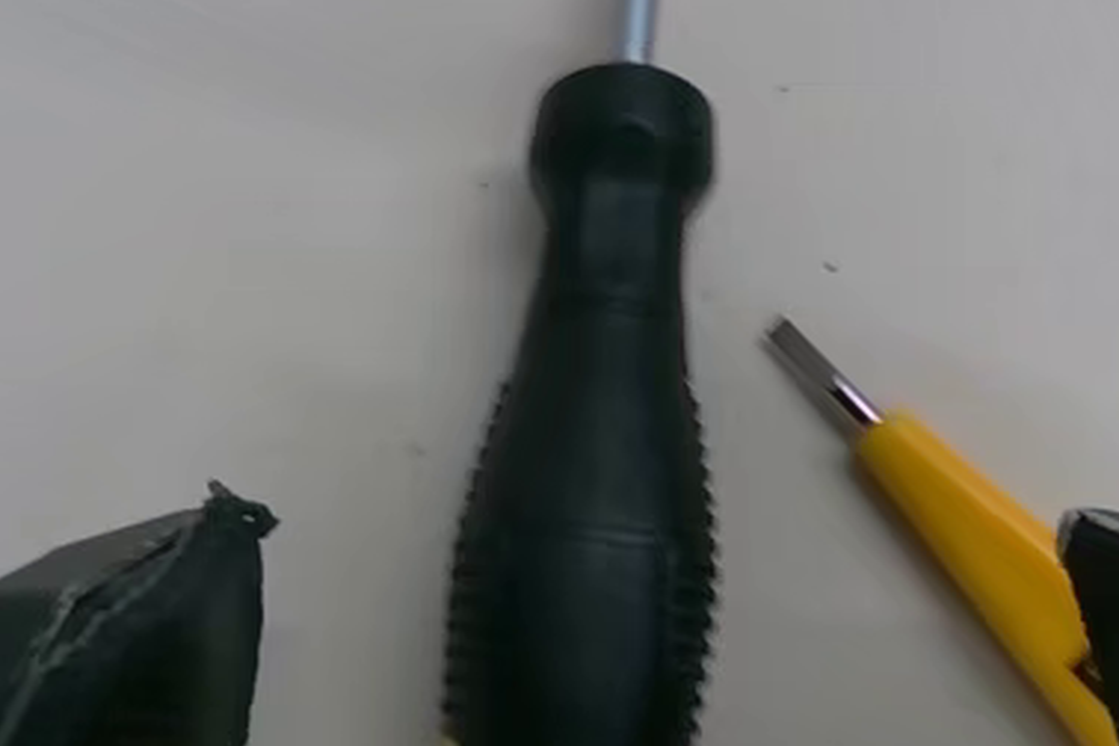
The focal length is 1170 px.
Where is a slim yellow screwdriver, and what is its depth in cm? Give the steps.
Location: (993, 543)
Endpoints: (951, 573), (1028, 513)
Apparent span = √((1028 − 951)² + (573 − 513)²) = 98 px
Physical span ≈ 1.0 cm
Distance from the camera = focal length × physical span / apparent span = 1170 × 1.0 / 98 = 11.9 cm
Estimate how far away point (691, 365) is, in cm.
13.4
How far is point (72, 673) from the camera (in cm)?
6.4
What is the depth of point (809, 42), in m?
0.145
